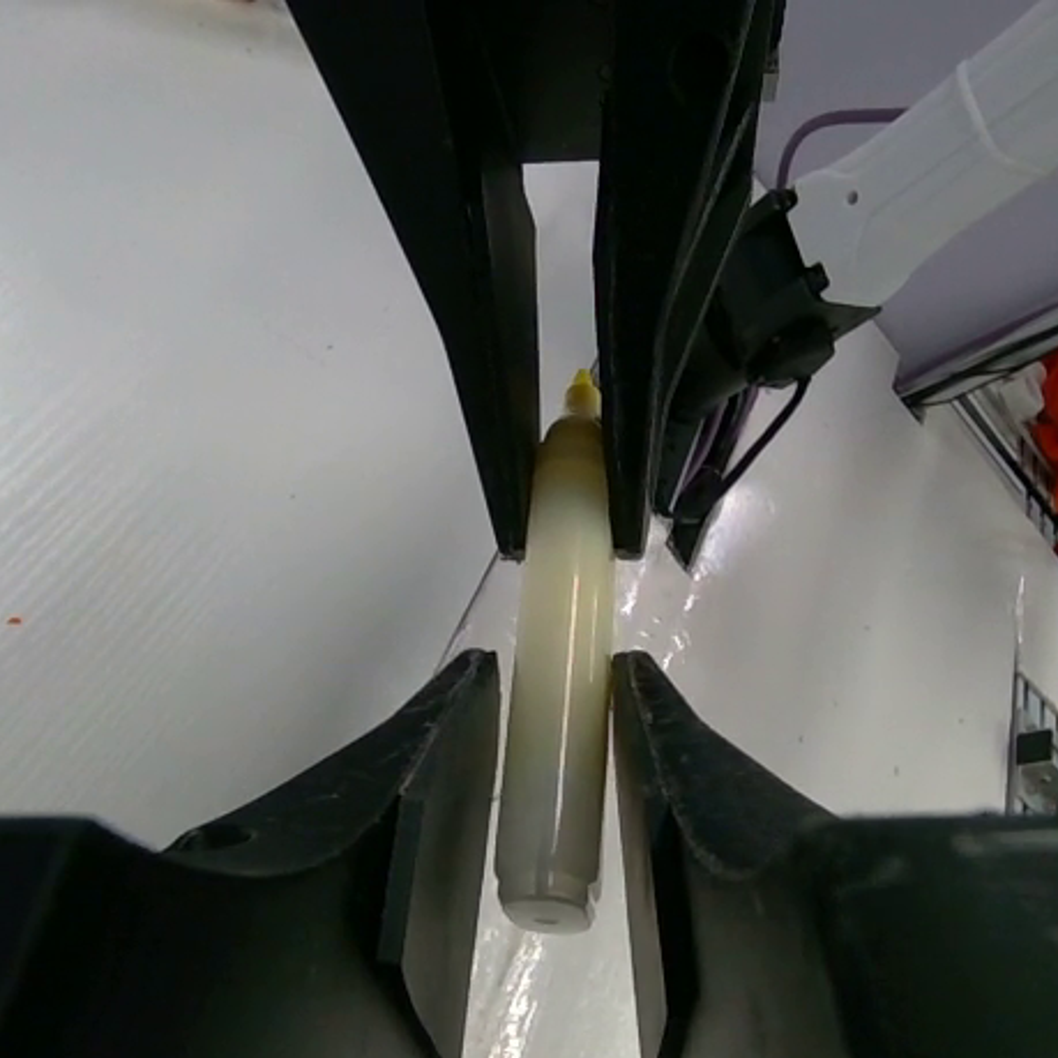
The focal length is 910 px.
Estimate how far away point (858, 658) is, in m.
0.654
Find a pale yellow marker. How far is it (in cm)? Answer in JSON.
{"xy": [547, 854], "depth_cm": 11.4}
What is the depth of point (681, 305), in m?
0.154
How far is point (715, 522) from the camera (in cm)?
58.3
